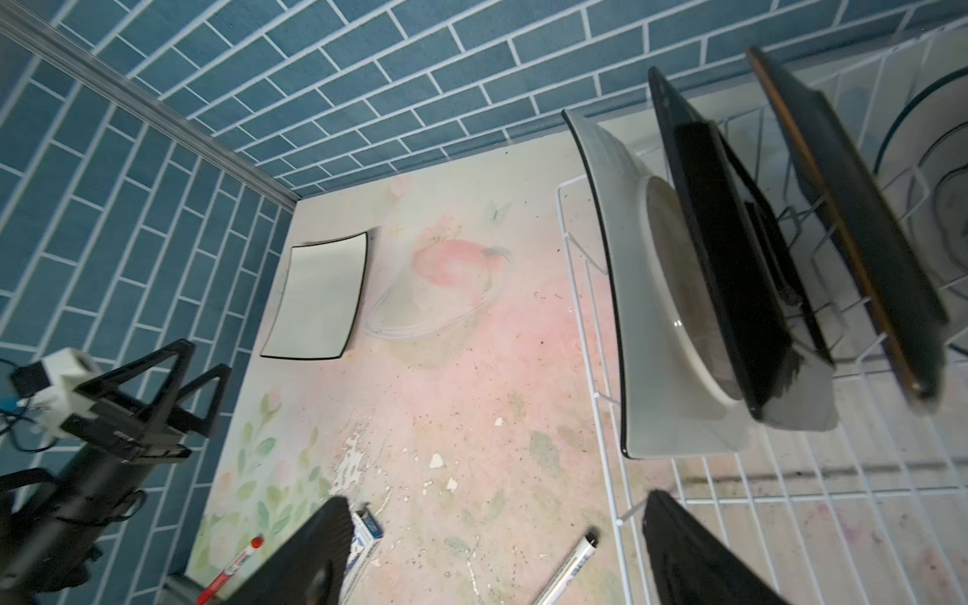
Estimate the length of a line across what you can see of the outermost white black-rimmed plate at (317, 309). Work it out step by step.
True size: about 22.7 cm
Opposite edges: (301, 359), (337, 239)
Size in the image = sqrt((337 - 301)^2 + (359 - 239)^2) = 125 px
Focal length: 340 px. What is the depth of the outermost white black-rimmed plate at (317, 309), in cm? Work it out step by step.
Distance from the camera = focal length * true size / size in the image = 340 * 22.7 / 125 = 61.7 cm
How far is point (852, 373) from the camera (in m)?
0.297
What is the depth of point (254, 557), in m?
0.536
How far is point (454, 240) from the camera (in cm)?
54.3
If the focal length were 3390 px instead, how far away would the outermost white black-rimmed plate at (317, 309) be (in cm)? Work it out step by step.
Distance from the camera = focal length * true size / size in the image = 3390 * 22.7 / 125 = 615.6 cm
